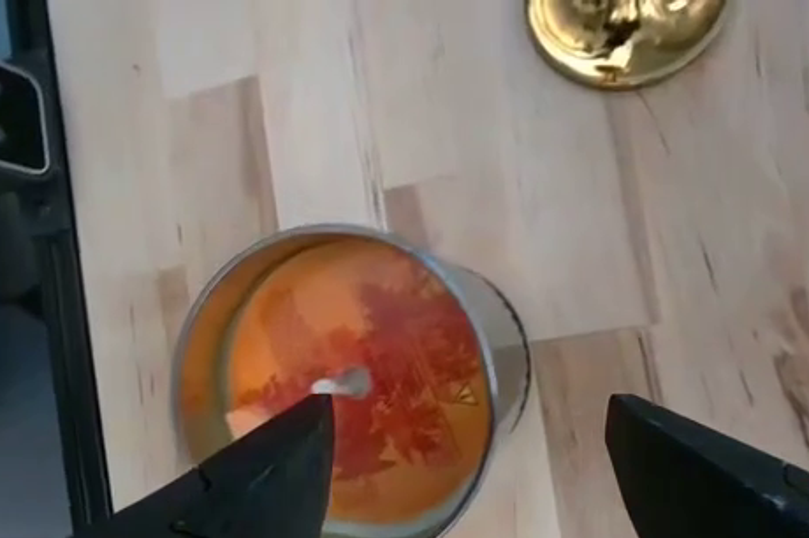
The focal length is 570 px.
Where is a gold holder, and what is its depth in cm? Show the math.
Position in the image: (618, 44)
Endpoints: (537, 44), (707, 44)
Size in the image = 707 - 537 = 170 px
Real size: about 5.4 cm
Depth = focal length * real size / size in the image = 570 * 5.4 / 170 = 18.1 cm
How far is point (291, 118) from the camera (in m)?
0.221
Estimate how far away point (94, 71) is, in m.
0.243
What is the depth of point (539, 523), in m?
0.199
